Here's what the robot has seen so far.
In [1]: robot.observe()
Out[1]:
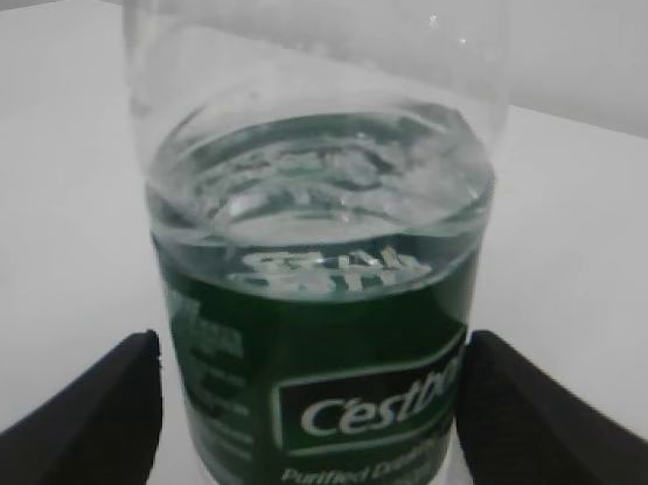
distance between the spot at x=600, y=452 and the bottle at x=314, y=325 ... 4 centimetres
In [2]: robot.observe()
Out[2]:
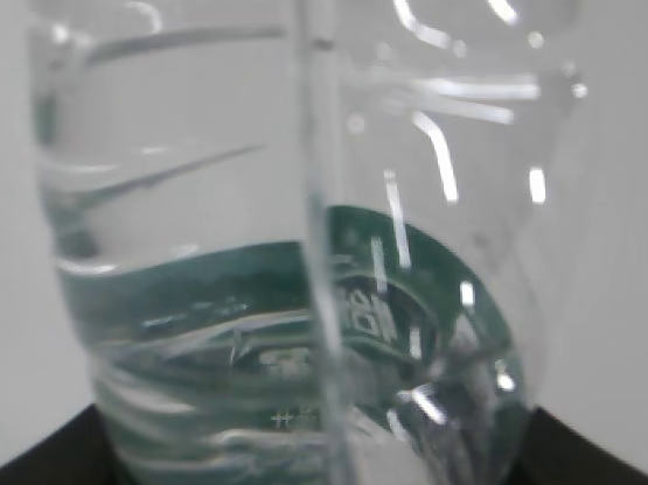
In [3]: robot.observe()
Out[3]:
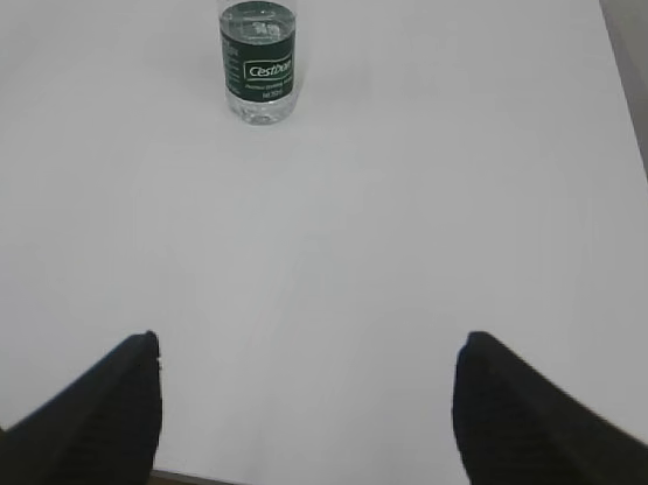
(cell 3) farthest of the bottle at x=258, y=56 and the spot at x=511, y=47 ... the spot at x=511, y=47
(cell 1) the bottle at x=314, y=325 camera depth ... 8 centimetres
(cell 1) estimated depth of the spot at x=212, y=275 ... 9 centimetres
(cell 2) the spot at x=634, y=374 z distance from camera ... 24 centimetres
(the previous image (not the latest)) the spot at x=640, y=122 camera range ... 25 centimetres
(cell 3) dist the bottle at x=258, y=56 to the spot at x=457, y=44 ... 23 centimetres
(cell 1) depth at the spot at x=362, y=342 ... 9 centimetres
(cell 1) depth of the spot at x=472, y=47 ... 38 centimetres
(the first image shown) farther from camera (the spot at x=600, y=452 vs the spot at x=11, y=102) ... the spot at x=11, y=102
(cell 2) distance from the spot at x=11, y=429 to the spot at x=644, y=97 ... 33 centimetres
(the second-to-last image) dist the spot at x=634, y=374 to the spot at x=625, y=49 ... 14 centimetres
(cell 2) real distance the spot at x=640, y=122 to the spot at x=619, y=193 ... 3 centimetres
